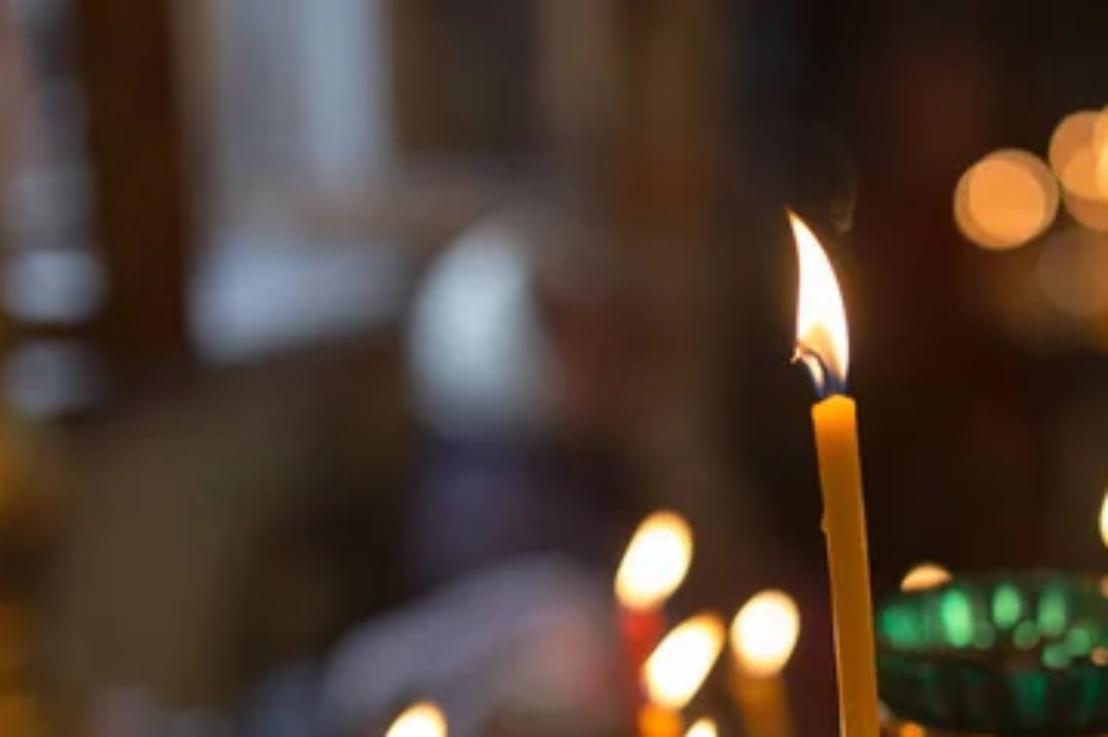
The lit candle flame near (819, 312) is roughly 9 mm across.
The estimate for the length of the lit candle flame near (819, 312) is 35 mm.
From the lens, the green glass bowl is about 668 mm away.
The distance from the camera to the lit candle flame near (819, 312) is 601 mm.
